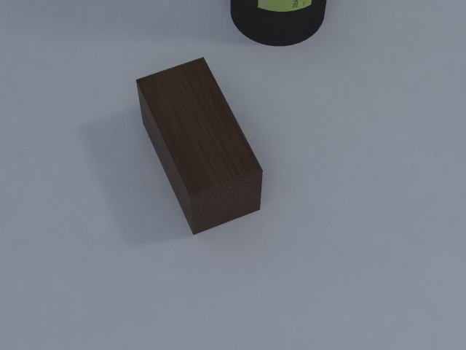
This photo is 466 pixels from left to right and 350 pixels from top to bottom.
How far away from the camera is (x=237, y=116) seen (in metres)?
0.60

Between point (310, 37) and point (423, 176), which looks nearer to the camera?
point (423, 176)

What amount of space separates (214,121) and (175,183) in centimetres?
5.1

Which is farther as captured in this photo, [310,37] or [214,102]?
[310,37]

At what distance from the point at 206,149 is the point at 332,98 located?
0.439 feet

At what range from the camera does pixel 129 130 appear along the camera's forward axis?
23.57 inches

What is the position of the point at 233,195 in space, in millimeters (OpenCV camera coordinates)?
(0, 13, 530)

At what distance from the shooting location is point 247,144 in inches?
20.75

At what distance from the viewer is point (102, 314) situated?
527 millimetres

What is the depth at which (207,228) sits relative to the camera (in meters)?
0.56

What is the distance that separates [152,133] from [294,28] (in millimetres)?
142

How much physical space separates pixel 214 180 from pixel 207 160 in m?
0.02

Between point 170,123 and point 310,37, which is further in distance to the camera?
point 310,37

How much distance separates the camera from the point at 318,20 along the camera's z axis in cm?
63.6

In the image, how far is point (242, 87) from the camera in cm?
61.9

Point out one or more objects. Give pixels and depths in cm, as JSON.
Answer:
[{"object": "block", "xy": [199, 145], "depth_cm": 52.7}]

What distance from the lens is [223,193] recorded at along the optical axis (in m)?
0.52

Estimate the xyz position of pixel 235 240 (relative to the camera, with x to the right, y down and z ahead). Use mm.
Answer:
(2, 44, 554)
